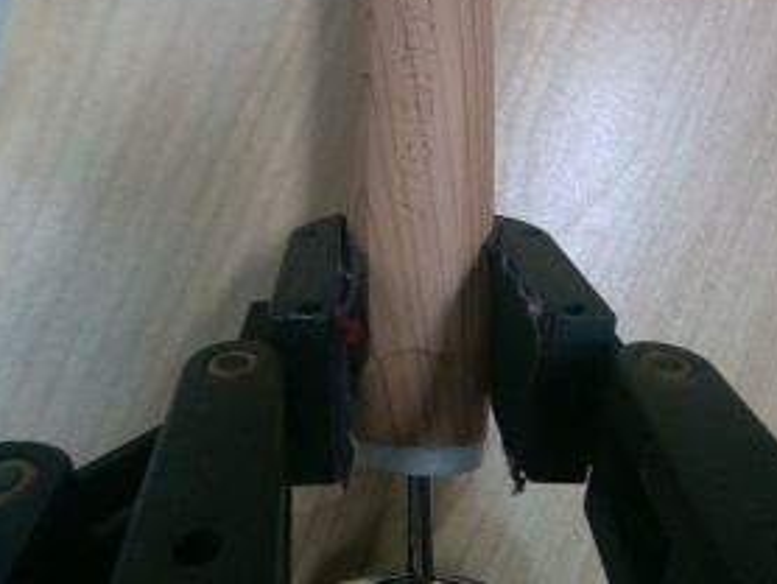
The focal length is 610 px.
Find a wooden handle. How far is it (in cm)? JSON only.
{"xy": [420, 213], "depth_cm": 9.0}
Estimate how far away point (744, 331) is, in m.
0.119
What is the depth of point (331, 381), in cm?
7.5
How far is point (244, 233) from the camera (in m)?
0.115
